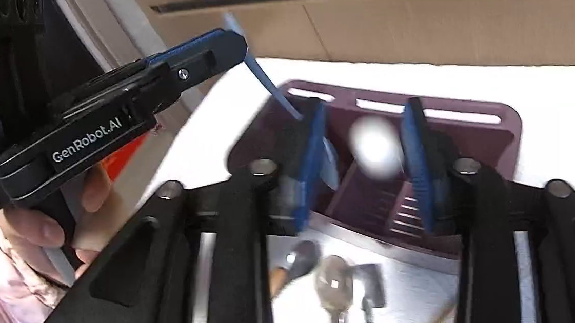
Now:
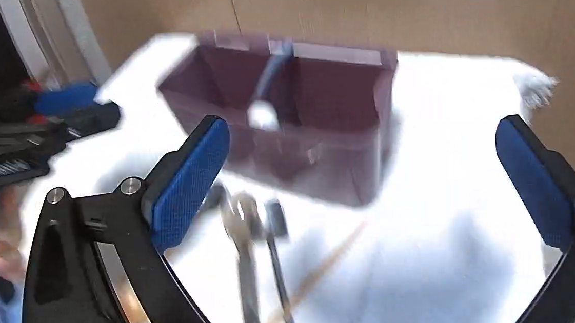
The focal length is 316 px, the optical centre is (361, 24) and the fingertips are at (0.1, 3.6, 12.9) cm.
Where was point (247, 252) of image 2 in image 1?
[340, 318]
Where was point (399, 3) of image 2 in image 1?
[508, 10]
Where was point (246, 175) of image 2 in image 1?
[343, 236]
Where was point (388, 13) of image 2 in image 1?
[495, 23]
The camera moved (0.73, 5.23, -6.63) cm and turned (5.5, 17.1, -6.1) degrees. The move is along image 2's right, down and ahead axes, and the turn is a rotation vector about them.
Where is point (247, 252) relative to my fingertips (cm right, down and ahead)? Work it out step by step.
Match in image 1: (340, 318)
Lens distortion: too large to triangulate
Estimated depth ≈ 19.4 cm
Right of the camera ≈ -9.2 cm
Down from the camera ≈ 18.4 cm
From the fingertips = (right, down, depth) - fingertips = (-9.2, 18.4, 19.4) - (0.1, 3.6, 12.9) = (-9.3, 14.8, 6.5) cm
Would closing now pinch that exact spot? no
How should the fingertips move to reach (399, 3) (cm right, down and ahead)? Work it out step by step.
Match in image 1: (508, 10)
Lens distortion: large, but it mostly cancels out here
Corrected for the turn = (508, 10) rotated by (-5.5, -17.1, 6.1) degrees = (404, 50)
Parallax in y = 50 - 3 = 47 px
Pixels from centre = 50 - 24 = 26 px
Depth = (focal length · move down - pixels from centre · move ahead) / parallax = (316 · 5.23 - 26 · (-6.63)) / 47 = (1652.68 - (-172.38)) / 47 = 1825.06 / 47 = 38.8 cm
Right of the camera = (x - centre x) · depth / focal length = (399 - 361) · 38.8 / 316 = 4.7 cm
Down from the camera = (y - centre y) · depth / focal length = (3 - 24) · 38.8 / 316 = -2.6 cm
From the fingertips = (right, down, depth) - fingertips = (4.7, -2.6, 38.8) - (0.1, 3.6, 12.9) = (4.6, -6.2, 25.9) cm
Would closing now pinch that exact spot? no
